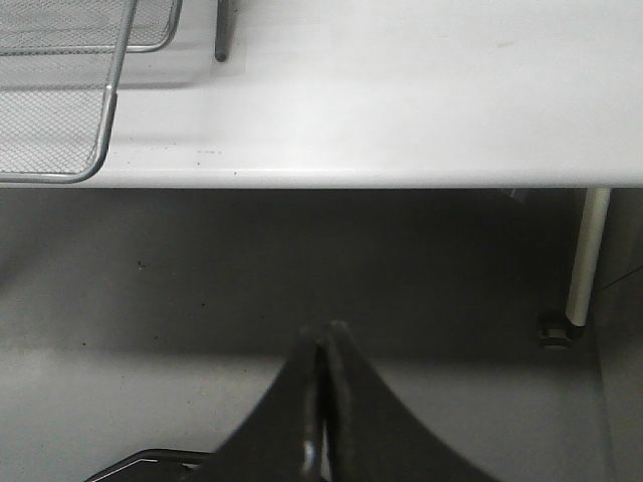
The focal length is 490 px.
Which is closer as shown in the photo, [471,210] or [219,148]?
[219,148]

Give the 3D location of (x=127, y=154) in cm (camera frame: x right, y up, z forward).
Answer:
(-16.0, 6.3, 41.6)

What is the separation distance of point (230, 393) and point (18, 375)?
0.50 metres

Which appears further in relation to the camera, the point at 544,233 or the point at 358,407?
the point at 544,233

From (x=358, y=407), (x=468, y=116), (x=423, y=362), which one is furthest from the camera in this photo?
(x=423, y=362)

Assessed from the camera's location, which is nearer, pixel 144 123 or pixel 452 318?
pixel 144 123

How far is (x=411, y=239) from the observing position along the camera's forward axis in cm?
108.5

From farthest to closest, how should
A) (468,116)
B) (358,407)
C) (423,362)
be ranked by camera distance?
(423,362)
(468,116)
(358,407)

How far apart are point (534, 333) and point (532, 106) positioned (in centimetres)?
70.6

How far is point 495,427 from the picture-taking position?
0.94 metres

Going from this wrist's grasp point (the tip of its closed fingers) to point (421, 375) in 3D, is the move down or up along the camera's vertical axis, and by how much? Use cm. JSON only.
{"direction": "down", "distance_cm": 26.0}

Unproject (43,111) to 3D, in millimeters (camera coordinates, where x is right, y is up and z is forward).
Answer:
(-242, 104, 441)

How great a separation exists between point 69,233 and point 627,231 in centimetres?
116.4

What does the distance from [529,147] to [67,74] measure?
1.328ft

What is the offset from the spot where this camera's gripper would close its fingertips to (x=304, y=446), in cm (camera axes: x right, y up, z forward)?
(-0.5, 0.3, -4.9)

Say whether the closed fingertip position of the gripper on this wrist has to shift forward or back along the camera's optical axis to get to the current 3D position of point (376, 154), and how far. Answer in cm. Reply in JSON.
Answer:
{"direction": "forward", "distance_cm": 28.3}

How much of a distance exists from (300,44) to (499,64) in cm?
17.2

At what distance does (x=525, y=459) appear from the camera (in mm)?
914

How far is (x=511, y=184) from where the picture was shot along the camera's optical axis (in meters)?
0.39

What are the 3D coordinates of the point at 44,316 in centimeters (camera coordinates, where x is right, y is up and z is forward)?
(-64.0, -20.4, 116.7)

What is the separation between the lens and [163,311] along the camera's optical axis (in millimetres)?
1133

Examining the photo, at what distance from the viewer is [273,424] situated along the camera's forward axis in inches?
2.90

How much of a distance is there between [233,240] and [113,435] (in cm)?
48.0

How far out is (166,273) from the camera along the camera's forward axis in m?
1.16

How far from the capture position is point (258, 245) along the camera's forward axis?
45.05 inches

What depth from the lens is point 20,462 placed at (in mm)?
1045

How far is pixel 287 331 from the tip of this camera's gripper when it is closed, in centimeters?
98.3
